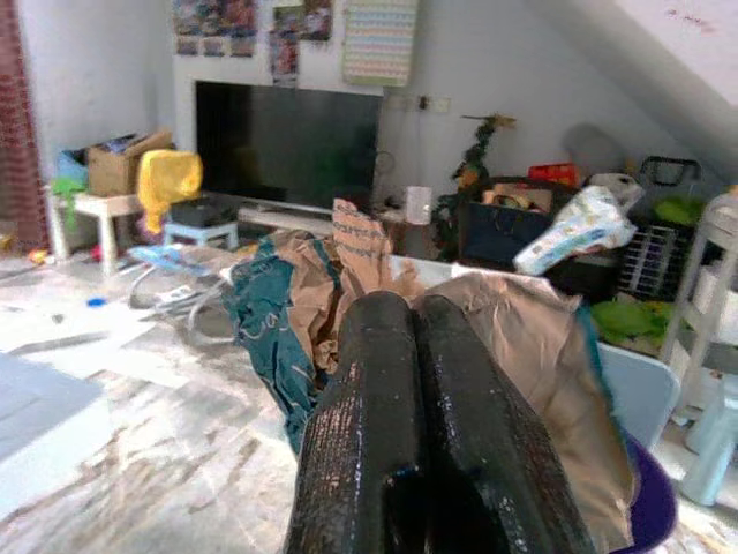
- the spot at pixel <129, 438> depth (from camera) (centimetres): 129.6
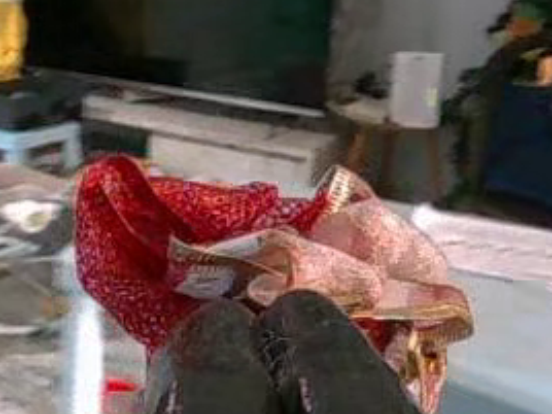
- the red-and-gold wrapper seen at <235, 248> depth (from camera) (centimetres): 11.2
